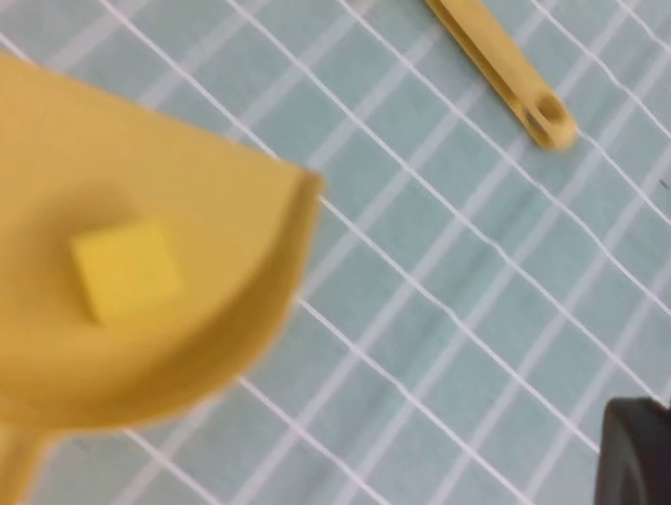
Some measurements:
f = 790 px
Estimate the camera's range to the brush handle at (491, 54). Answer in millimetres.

433 mm

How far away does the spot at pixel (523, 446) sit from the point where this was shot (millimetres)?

407 mm

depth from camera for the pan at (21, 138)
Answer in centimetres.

35.8 cm

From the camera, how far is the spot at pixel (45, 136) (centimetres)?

36.1 cm

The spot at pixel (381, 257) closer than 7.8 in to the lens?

no

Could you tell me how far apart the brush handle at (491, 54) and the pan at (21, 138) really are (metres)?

0.243 m

